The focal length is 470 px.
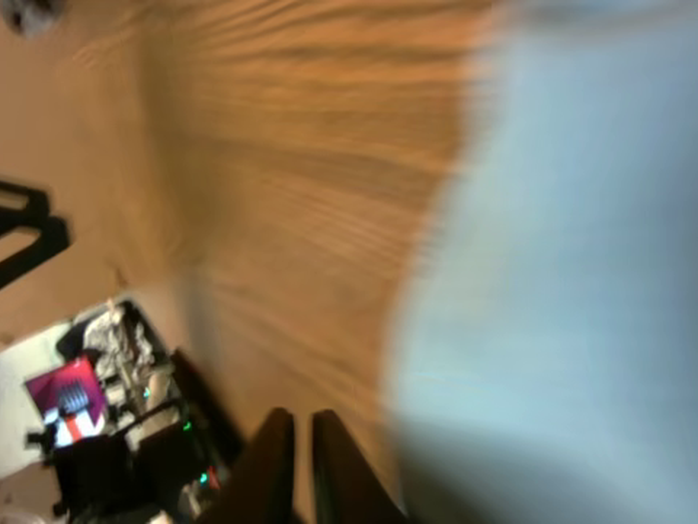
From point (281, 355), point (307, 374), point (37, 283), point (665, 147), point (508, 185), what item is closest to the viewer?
point (665, 147)

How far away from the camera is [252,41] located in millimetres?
174

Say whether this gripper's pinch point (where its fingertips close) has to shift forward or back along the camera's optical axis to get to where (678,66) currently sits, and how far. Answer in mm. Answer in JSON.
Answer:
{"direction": "back", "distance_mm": 20}

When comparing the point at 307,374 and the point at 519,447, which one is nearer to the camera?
the point at 519,447

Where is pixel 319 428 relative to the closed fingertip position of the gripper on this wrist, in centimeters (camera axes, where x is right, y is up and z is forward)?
(0.5, 0.6, -1.3)

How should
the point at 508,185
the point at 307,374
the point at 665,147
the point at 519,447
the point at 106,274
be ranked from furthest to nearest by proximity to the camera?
the point at 106,274 > the point at 307,374 > the point at 519,447 > the point at 508,185 > the point at 665,147

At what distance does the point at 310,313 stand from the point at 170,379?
0.398 meters

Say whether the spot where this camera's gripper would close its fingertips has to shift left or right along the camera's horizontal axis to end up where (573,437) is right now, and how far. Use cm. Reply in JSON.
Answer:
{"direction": "right", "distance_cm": 6.2}

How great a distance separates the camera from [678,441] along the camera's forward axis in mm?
95

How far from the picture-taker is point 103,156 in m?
0.593

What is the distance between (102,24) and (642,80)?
405mm

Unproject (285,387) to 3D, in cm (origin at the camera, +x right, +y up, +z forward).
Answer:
(-3.8, -7.5, 28.0)

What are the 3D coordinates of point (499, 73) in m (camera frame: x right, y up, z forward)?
(0.030, 0.038, 0.098)

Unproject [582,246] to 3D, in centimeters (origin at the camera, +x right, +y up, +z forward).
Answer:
(4.5, 0.3, 9.7)

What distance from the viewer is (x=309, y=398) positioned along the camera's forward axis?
0.253 m

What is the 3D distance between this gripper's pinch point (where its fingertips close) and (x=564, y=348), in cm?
6.0

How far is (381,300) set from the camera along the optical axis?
0.162m

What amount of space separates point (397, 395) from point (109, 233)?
2.691 ft

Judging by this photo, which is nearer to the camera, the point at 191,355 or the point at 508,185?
the point at 508,185

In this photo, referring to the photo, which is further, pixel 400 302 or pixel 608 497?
pixel 400 302

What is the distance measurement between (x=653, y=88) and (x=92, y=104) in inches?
23.54

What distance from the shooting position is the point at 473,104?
0.106 metres

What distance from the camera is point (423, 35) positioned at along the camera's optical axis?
0.110 m

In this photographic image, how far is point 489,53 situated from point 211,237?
24.0 cm

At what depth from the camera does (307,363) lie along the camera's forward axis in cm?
23.7

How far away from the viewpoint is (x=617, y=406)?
0.103 meters
